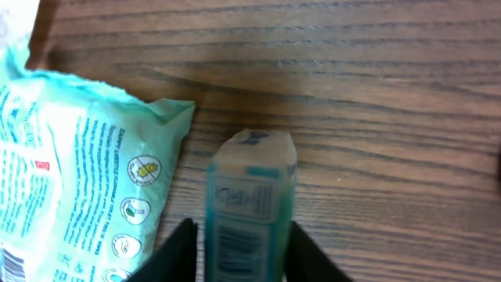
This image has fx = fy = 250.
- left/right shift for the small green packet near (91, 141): Left: 5.8cm
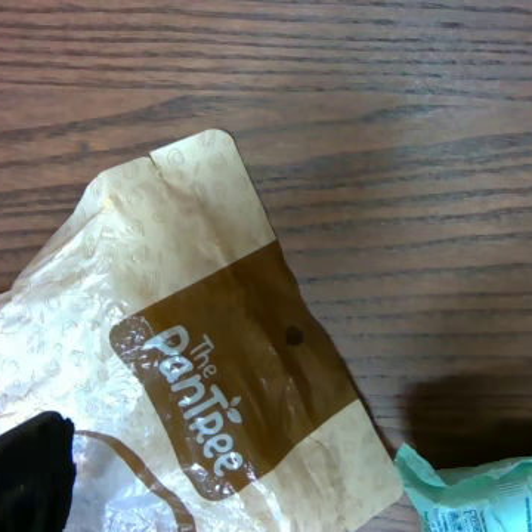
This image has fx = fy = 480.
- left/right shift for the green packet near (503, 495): Right: 5.7cm
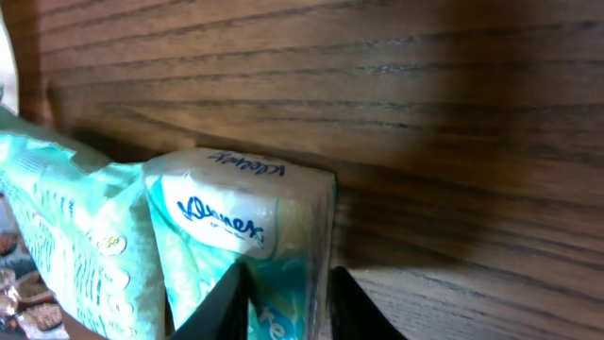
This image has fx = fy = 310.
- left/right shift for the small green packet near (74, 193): Left: 7.1cm
